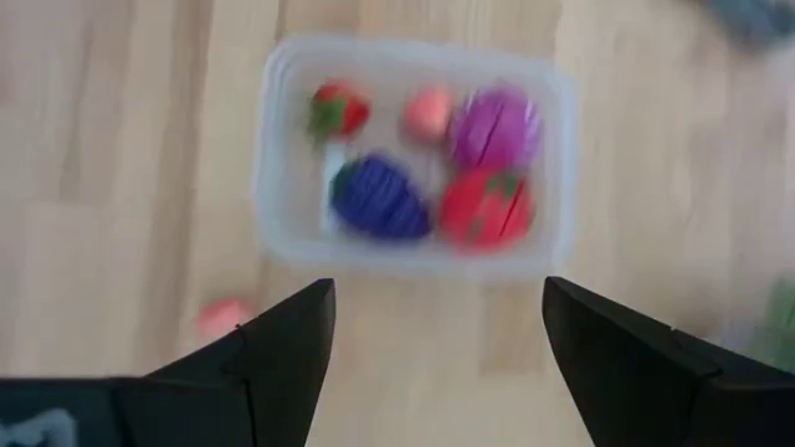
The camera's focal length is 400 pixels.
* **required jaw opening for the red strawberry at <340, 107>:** 0.035 m.
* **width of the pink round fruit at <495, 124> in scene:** 0.052 m.
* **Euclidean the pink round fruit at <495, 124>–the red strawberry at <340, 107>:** 0.088 m.
